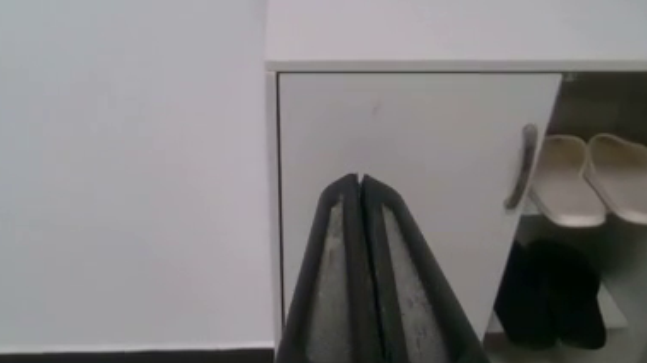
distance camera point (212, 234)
84.0 centimetres
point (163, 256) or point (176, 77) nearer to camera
Point (176, 77)
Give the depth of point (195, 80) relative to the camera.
70.2 centimetres
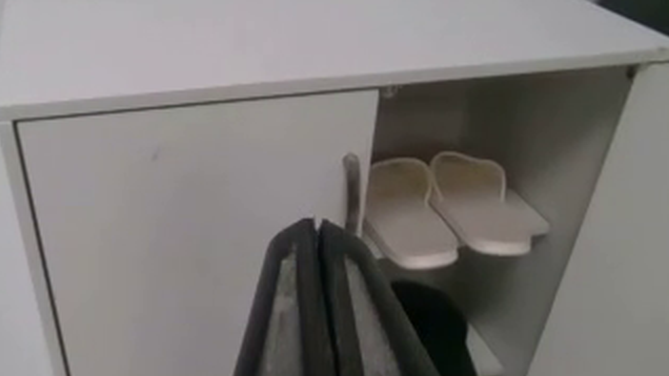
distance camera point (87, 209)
41.3 centimetres
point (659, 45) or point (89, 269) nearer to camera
Point (89, 269)
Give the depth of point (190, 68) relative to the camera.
43.0 centimetres
